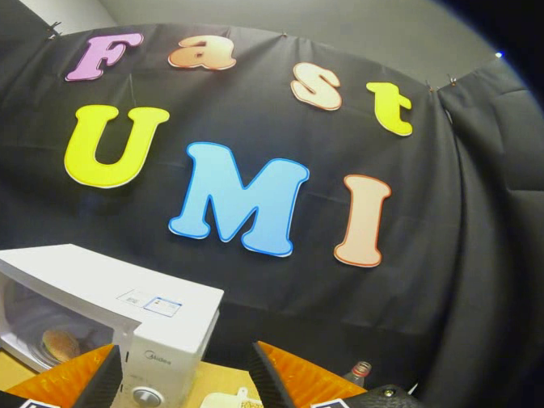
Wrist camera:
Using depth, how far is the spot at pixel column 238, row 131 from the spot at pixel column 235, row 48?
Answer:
439 millimetres.
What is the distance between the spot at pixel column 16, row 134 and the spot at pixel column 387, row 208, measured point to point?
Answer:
1311 millimetres.
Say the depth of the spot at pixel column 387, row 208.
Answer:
764 millimetres.
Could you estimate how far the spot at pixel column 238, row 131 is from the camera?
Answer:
754 millimetres.
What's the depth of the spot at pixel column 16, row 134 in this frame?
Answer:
570 millimetres.
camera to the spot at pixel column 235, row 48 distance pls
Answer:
827 millimetres.
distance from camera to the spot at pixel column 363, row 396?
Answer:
70 millimetres.
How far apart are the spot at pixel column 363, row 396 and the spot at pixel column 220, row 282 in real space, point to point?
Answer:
656 millimetres.
